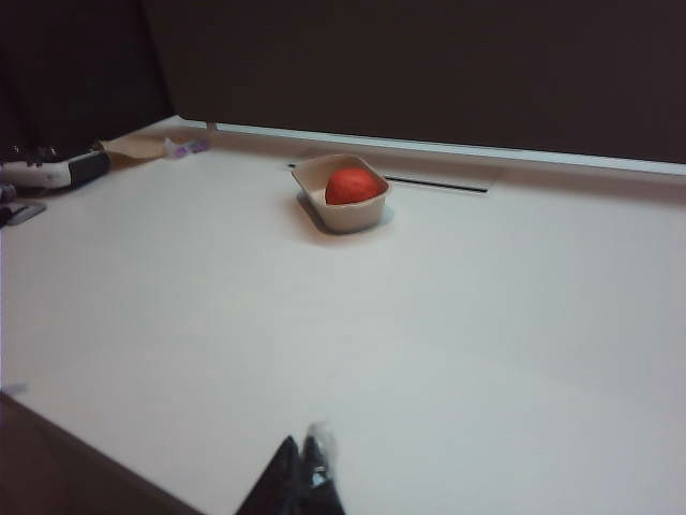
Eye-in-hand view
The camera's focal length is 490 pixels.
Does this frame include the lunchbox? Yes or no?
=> Yes
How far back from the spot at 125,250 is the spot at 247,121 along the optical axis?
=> I'd say 37.5 cm.
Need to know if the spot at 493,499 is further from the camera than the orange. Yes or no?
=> No
